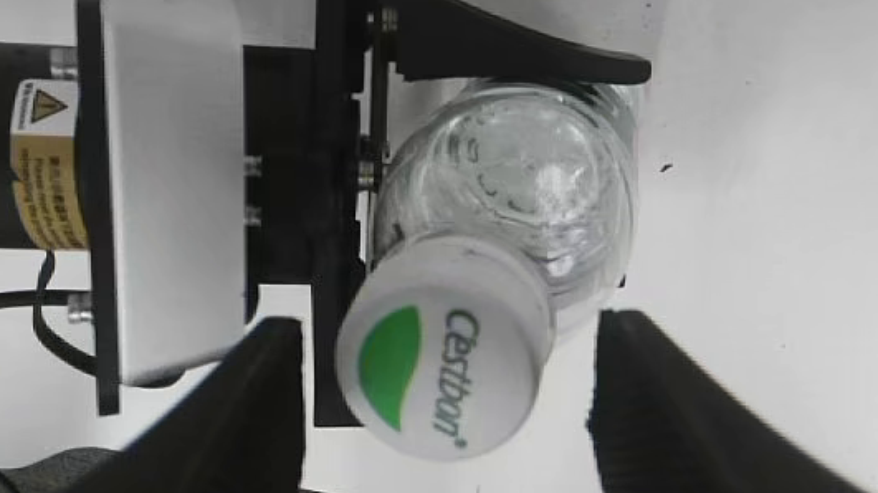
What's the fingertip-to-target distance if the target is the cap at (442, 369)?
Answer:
The gap is 0.2 cm.
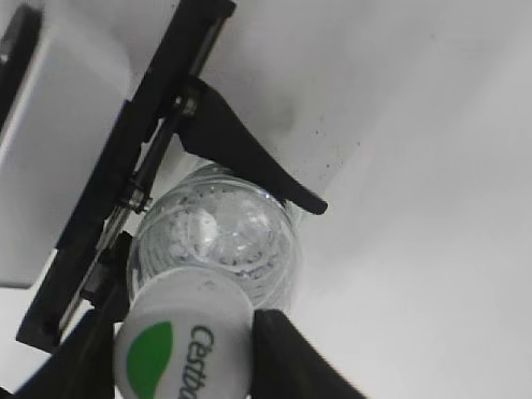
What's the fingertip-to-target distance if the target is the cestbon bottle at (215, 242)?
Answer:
The gap is 6.0 cm.
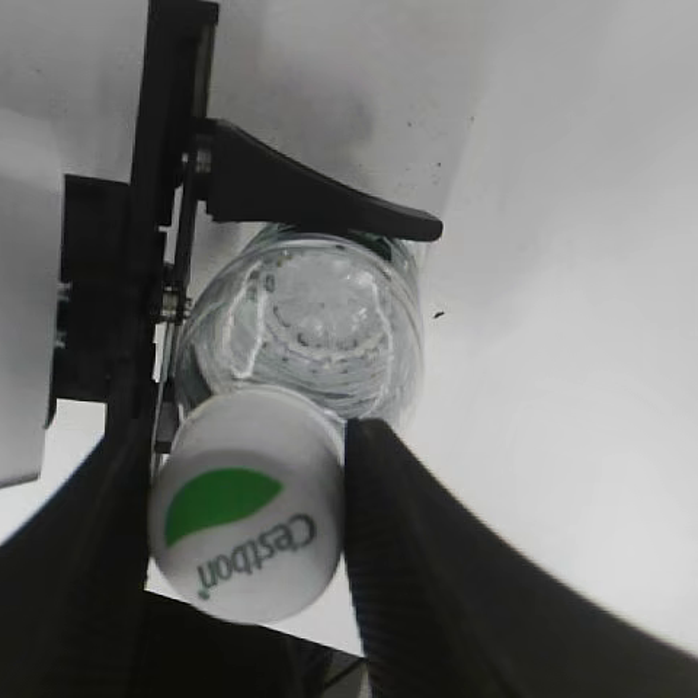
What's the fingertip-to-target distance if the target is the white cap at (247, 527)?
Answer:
The gap is 1.5 cm.
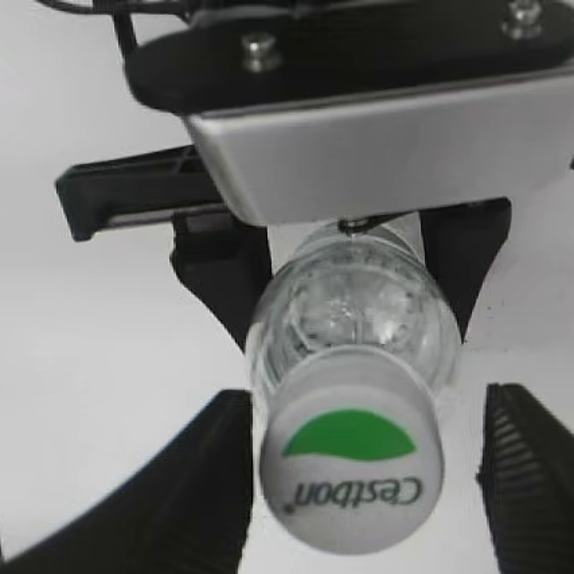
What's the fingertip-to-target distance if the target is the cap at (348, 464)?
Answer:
The gap is 1.4 cm.
